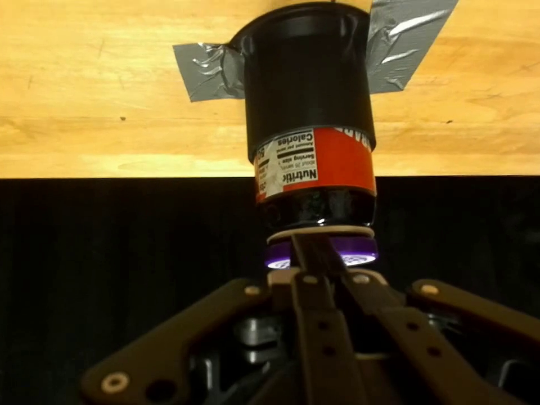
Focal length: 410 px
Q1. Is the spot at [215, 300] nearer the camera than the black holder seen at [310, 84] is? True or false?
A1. True

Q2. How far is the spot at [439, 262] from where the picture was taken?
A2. 81.2 cm

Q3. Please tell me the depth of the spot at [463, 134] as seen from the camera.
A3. 41.9 cm

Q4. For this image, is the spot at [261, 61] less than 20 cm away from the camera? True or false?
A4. False

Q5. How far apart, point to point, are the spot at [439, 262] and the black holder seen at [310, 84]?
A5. 67.9 cm

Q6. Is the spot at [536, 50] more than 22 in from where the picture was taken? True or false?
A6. False

